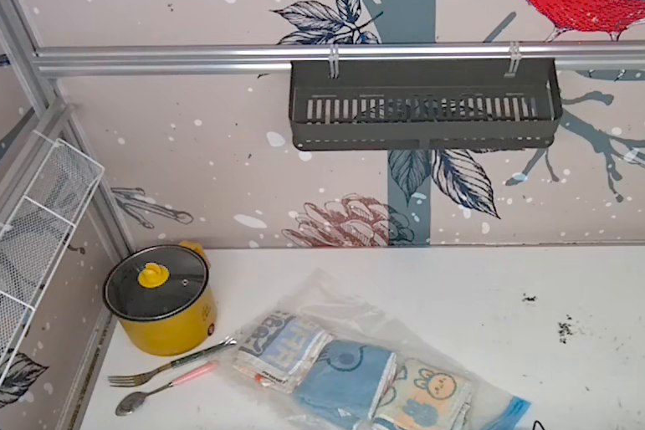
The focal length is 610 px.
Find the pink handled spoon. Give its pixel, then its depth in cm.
(130, 402), 101.4 cm
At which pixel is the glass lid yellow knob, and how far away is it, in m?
(145, 283), 1.004 m
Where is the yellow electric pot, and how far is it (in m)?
(161, 294), 1.090 m
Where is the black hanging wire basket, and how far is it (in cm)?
(338, 104), 95.0 cm
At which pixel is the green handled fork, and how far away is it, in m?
(115, 378), 1.034 m
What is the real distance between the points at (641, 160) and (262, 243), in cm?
75.8
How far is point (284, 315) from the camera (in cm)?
108.4
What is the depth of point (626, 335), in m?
1.09
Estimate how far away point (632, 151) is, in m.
1.11
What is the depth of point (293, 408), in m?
0.99
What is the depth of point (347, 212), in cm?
121.6
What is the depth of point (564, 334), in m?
1.10
